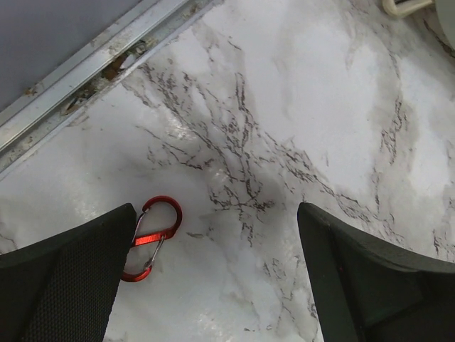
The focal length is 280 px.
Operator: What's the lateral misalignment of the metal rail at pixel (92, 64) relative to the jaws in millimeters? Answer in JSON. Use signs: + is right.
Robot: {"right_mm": -73}
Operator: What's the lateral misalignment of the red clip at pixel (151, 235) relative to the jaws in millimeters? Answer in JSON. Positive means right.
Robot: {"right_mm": -36}
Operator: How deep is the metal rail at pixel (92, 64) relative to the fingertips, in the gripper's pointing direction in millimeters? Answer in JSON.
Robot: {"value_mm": 73}
